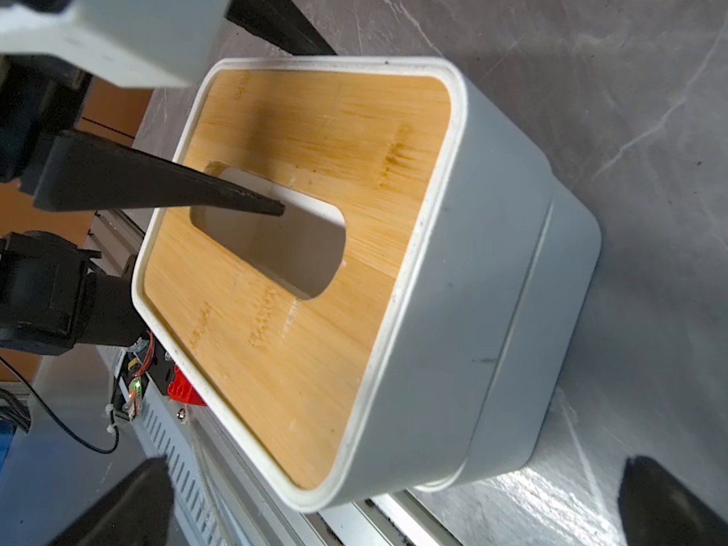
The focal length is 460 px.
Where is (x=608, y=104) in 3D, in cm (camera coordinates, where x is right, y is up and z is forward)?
(12.0, 7.7, 20.9)

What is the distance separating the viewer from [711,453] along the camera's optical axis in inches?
6.48

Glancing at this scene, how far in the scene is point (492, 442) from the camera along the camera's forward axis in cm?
17.9

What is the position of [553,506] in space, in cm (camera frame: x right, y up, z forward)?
(8.2, -9.2, 20.0)

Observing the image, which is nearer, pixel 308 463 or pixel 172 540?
pixel 308 463

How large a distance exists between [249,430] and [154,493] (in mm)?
64

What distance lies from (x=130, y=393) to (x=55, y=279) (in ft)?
0.428

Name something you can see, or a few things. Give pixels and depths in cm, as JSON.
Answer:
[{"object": "white box", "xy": [535, 319], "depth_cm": 17.4}]

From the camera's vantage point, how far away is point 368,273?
5.27 inches

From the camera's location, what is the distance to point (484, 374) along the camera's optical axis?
160 millimetres

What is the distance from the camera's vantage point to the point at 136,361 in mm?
492

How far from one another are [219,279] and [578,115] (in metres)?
0.186

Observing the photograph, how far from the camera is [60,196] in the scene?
5.61 inches

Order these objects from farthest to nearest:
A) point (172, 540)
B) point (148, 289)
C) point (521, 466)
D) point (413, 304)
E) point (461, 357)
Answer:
point (172, 540)
point (148, 289)
point (521, 466)
point (461, 357)
point (413, 304)

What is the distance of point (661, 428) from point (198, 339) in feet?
0.609

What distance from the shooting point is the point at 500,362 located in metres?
0.166

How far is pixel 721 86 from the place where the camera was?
177mm

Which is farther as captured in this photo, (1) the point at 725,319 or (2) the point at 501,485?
(2) the point at 501,485
